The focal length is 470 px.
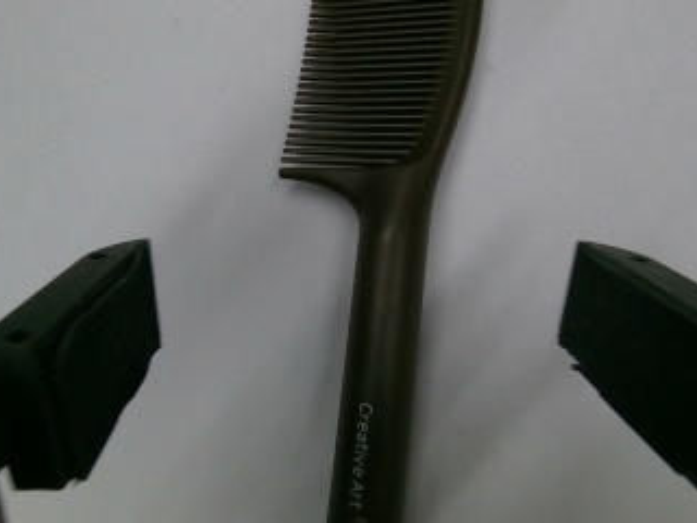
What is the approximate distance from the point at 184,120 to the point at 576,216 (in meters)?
0.123

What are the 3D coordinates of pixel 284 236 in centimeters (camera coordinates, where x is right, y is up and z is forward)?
(-2.0, 0.8, 14.4)

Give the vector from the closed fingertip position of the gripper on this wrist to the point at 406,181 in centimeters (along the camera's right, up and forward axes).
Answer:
(1.1, 2.4, 1.9)

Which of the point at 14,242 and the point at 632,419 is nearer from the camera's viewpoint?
the point at 632,419

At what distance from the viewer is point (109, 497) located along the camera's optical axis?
143 mm

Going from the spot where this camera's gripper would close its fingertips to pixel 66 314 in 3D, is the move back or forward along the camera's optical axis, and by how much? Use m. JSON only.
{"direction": "back", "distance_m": 0.044}

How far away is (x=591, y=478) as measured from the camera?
0.124m

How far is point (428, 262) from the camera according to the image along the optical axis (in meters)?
0.136

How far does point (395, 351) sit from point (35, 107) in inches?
5.99

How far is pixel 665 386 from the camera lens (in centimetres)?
7.2

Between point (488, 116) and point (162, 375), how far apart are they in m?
0.126

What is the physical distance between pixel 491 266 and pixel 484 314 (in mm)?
13

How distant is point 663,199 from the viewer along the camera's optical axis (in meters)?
0.129

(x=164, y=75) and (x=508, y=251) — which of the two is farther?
(x=164, y=75)

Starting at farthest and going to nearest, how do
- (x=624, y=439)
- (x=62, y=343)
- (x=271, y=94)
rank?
(x=271, y=94) → (x=624, y=439) → (x=62, y=343)

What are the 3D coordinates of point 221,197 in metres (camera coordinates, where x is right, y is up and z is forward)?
(-0.041, 0.020, 0.148)

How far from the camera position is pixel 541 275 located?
131 millimetres

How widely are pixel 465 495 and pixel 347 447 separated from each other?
0.036 metres

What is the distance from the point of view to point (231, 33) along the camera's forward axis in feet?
0.504

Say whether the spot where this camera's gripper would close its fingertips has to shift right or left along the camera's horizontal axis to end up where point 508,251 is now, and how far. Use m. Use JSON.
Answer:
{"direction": "right", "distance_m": 0.040}

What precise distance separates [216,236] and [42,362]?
0.089 metres

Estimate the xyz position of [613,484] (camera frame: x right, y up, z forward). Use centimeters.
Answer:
(6.7, -5.7, 12.3)

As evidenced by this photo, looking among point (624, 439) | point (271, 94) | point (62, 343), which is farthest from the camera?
point (271, 94)

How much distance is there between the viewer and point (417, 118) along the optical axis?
5.29 inches

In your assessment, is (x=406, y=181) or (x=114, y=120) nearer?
(x=406, y=181)

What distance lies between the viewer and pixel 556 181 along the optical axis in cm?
13.3

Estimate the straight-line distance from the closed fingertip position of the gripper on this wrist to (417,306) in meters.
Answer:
0.024
